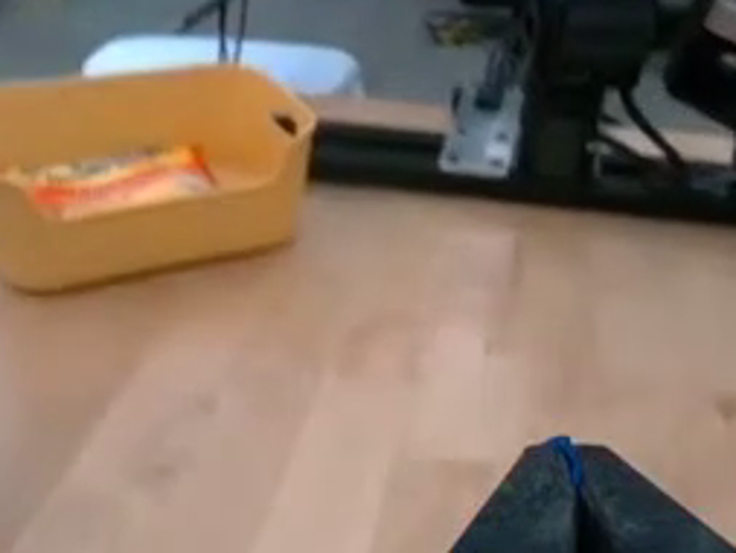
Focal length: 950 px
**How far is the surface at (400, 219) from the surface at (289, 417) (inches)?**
Around 8.8in.

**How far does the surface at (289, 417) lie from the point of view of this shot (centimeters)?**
Close to 46.2cm.

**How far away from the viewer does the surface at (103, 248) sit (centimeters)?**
About 55.5cm from the camera.

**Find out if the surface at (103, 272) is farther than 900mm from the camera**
no

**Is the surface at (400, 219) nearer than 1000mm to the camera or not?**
yes

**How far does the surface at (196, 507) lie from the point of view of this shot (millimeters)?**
That's 407mm.

